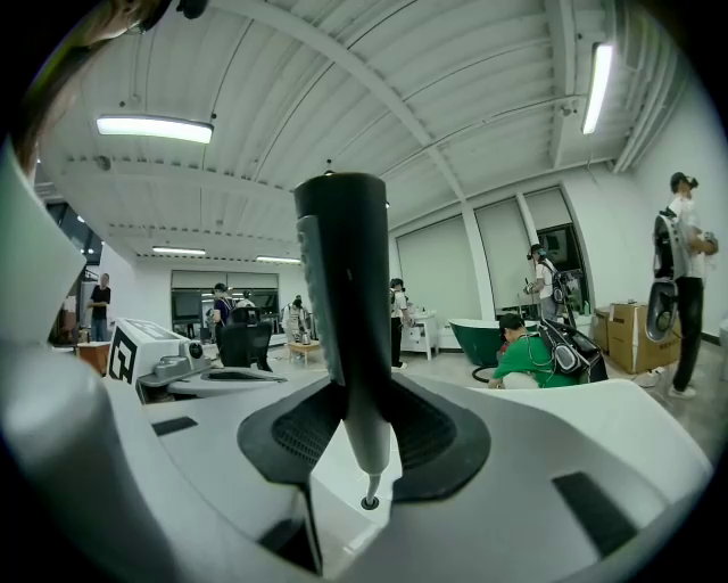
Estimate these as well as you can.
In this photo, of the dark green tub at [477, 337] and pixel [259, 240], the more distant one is pixel [259, 240].
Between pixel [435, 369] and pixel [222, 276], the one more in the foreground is pixel [435, 369].
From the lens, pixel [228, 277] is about 14 ft away.
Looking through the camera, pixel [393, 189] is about 9 ft away.
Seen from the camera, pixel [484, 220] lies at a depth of 9 ft.
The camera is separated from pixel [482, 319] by 9 ft.
